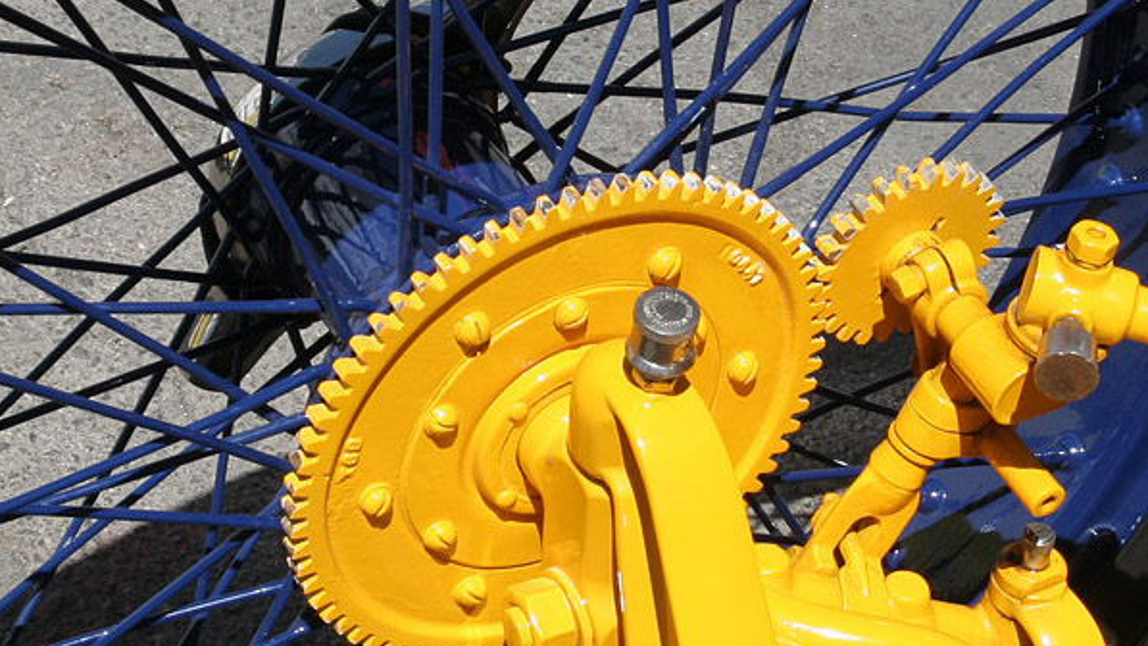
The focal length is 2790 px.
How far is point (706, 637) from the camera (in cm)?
78.0
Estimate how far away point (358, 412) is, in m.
0.815
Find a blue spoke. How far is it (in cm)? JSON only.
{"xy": [39, 491], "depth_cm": 86.1}
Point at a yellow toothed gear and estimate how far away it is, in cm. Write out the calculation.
Location: (508, 372)
Edges: (299, 575), (772, 210)
Size in pixels = sqrt((772 - 299)^2 + (575 - 210)^2) = 597 px
Physical size ≈ 17.9 cm
Depth = focal length * physical size / size in pixels = 2790 * 17.9 / 597 = 83.7 cm
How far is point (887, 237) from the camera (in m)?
0.865
